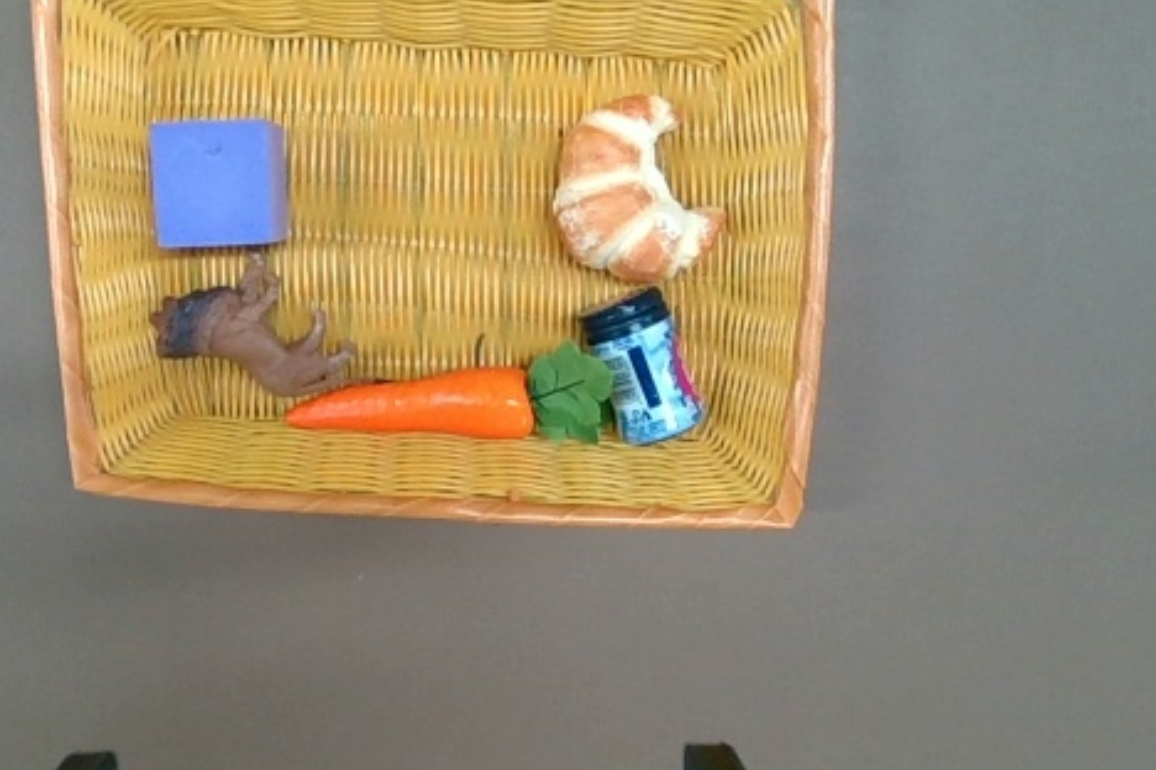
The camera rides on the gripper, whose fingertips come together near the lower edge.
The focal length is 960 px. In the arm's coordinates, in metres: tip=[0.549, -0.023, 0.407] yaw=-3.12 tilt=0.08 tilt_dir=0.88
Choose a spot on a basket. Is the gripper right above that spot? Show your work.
Basket: pixel (423, 75)
Spot straight below the gripper: (478, 404)
Offset right in the picture: about -0.029 m
Offset up in the picture: about 0.181 m
Picture right, in the arm's axes = (cos(yaw), sin(yaw)) = (cos(-3.12), sin(-3.12)) = (-1.000, -0.022)
Picture up, in the arm's axes = (-sin(yaw), cos(yaw)) = (0.022, -1.000)
Move = offset right * picture right + offset up * picture up = -0.029 * (-1.000, -0.022) + 0.181 * (0.022, -1.000) = (0.033, -0.180) m
Goal = tip + move = (0.549, -0.023) + (0.033, -0.180) = (0.582, -0.203) m
Distance to move = sqrt(0.033^2 + (-0.180)^2) = 0.183 m
Lined up (within 0.02 m)? 0.183 >= 0.02, so no
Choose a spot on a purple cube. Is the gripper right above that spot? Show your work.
Purple cube: pixel (221, 173)
Spot straight below the gripper: (478, 404)
Offset right in the picture: about -0.127 m
Offset up in the picture: about 0.125 m
Picture right, in the arm's axes = (cos(yaw), sin(yaw)) = (cos(-3.12), sin(-3.12)) = (-1.000, -0.022)
Picture up, in the arm's axes = (-sin(yaw), cos(yaw)) = (0.022, -1.000)
Move = offset right * picture right + offset up * picture up = -0.127 * (-1.000, -0.022) + 0.125 * (0.022, -1.000) = (0.130, -0.122) m
Goal = tip + move = (0.549, -0.023) + (0.130, -0.122) = (0.679, -0.145) m
Distance to move = sqrt(0.130^2 + (-0.122)^2) = 0.178 m
Lined up (within 0.02 m)? 0.178 >= 0.02, so no
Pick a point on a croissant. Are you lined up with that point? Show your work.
Croissant: pixel (626, 225)
Spot straight below the gripper: (478, 404)
Offset right in the picture: about 0.079 m
Offset up in the picture: about 0.096 m
Picture right, in the arm's axes = (cos(yaw), sin(yaw)) = (cos(-3.12), sin(-3.12)) = (-1.000, -0.022)
Picture up, in the arm's axes = (-sin(yaw), cos(yaw)) = (0.022, -1.000)
Move = offset right * picture right + offset up * picture up = 0.079 * (-1.000, -0.022) + 0.096 * (0.022, -1.000) = (-0.077, -0.098) m
Goal = tip + move = (0.549, -0.023) + (-0.077, -0.098) = (0.472, -0.121) m
Distance to move = sqrt((-0.077)^2 + (-0.098)^2) = 0.125 m
Lined up (within 0.02 m)? 0.125 >= 0.02, so no
